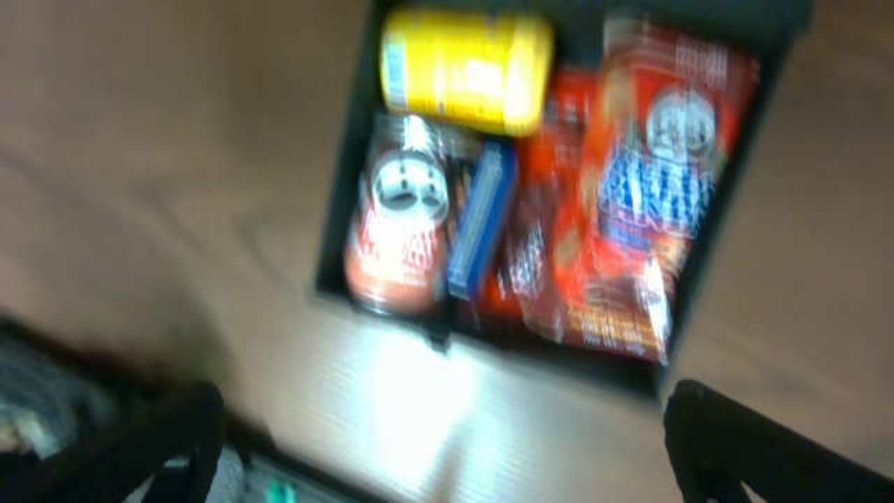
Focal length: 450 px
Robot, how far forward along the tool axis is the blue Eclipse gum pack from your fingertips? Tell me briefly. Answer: 16.7 cm more.
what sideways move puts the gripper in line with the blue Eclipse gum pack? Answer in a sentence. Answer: I'd say 2.5 cm to the right.
